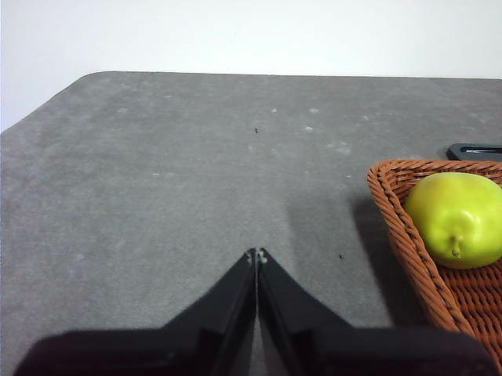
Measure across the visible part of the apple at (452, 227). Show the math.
Actual span: about 6.8 cm
Endpoints: (452, 172), (452, 267)
Apparent span = 267 - 172 = 95 px
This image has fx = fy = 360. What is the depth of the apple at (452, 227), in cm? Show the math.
Depth = focal length * actual span / apparent span = 360 * 6.8 / 95 = 25.8 cm
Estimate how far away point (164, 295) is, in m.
0.262
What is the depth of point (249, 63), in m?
0.713
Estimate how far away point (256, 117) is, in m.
0.546
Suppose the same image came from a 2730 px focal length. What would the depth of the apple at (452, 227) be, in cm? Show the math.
Depth = focal length * actual span / apparent span = 2730 * 6.8 / 95 = 195.4 cm
